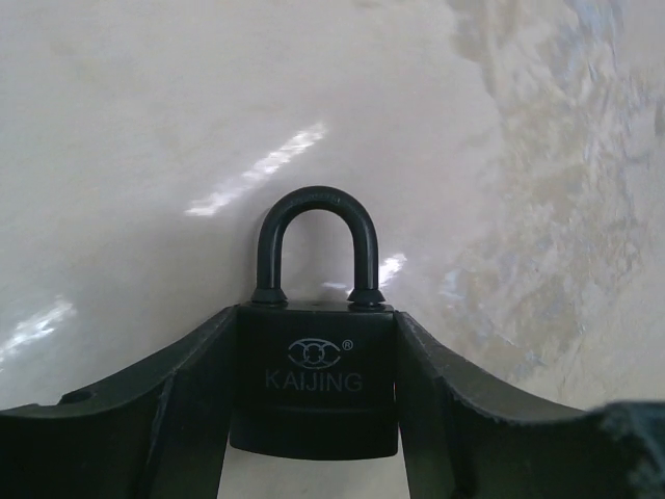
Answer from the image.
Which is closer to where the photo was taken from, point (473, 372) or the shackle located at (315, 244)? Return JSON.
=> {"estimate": "point (473, 372)"}
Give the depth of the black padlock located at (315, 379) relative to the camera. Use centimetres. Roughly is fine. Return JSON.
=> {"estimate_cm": 13}
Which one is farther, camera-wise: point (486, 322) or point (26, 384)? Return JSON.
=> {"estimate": "point (486, 322)"}
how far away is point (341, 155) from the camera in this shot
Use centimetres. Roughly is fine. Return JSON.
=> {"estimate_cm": 17}
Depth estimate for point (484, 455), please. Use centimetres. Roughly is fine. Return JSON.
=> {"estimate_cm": 6}
